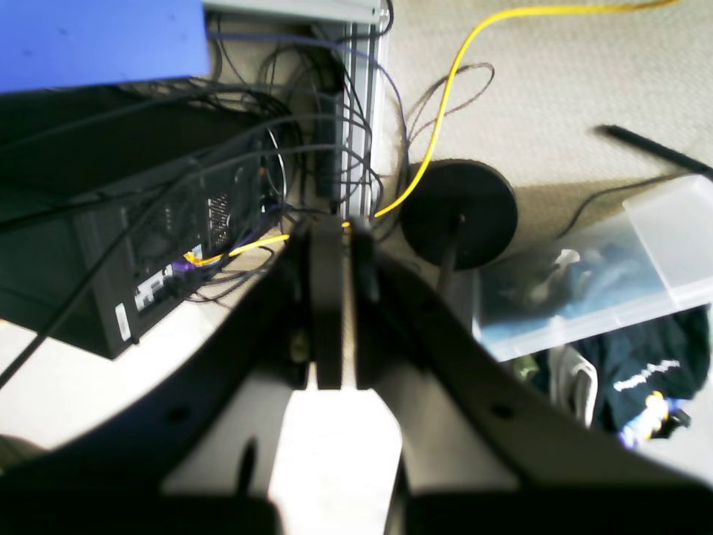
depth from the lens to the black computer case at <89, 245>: 44.2 cm
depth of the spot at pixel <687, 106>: 60.5 cm
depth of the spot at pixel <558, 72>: 63.0 cm
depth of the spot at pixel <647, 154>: 64.8 cm
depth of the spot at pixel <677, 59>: 58.3 cm
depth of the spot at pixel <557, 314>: 55.7 cm
